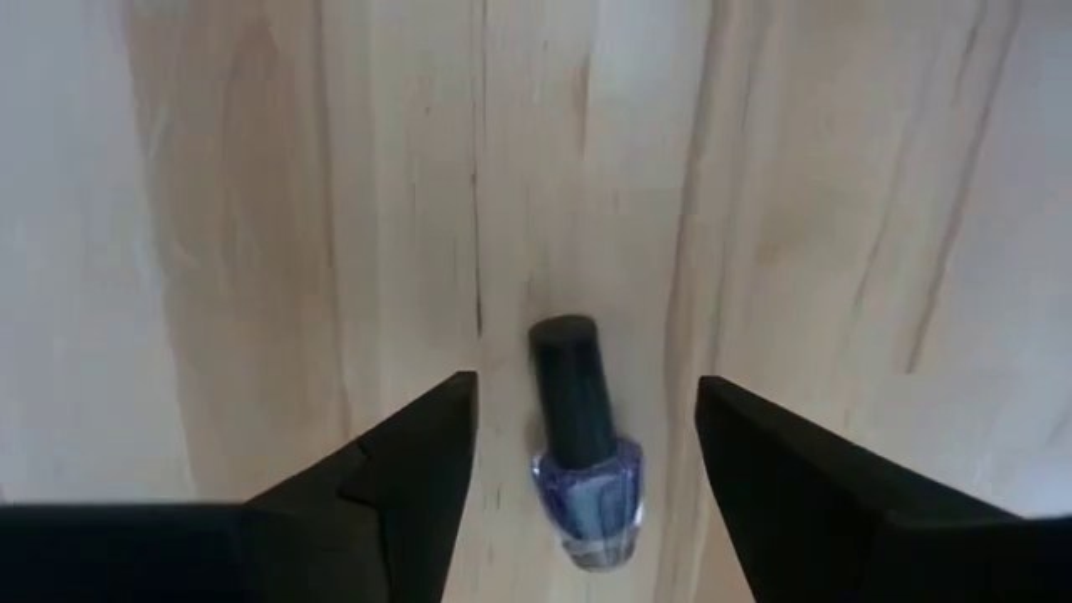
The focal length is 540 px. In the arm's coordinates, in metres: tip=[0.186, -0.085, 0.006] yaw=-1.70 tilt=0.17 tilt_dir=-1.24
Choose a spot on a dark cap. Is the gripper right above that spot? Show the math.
Dark cap: at (585, 451)
Where the gripper would land: (575, 372)
Gap right in the picture ≈ 0.002 m
Gap up in the picture ≈ -0.019 m
Picture right, in the arm's axes = (cos(yaw), sin(yaw)) = (cos(-1.70), sin(-1.70)) = (-0.129, -0.992)
Picture up, in the arm's axes = (-sin(yaw), cos(yaw)) = (0.992, -0.129)
Move = gap right × picture right + gap up × picture up = 0.002 × (-0.129, -0.992) + (-0.019) × (0.992, -0.129) = (-0.019, 0.000) m
Goal = tip + move = (0.186, -0.085) + (-0.019, 0.000) = (0.167, -0.085) m
Distance to move = √((-0.019)² + 0.000²) = 0.019 m
Lined up (within 0.02 m)? 0.019 < 0.02, so yes
